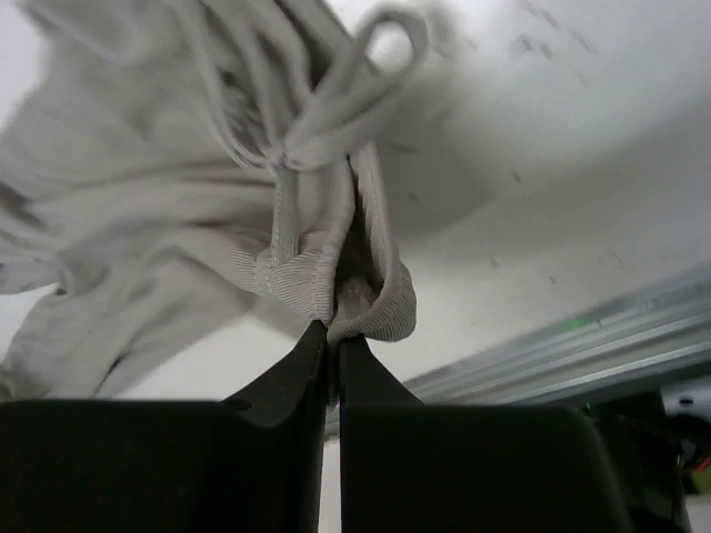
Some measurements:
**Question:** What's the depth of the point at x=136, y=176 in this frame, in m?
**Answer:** Its depth is about 0.263 m.

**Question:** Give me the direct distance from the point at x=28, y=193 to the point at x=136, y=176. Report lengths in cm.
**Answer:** My estimate is 9.2 cm.

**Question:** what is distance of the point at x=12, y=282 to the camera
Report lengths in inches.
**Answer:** The point at x=12, y=282 sits about 14.1 in away.

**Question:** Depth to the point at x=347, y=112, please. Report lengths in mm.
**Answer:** The depth is 184 mm.

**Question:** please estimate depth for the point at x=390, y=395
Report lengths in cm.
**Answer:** Somewhere near 8.0 cm.

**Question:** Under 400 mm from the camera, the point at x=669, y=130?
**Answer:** Yes

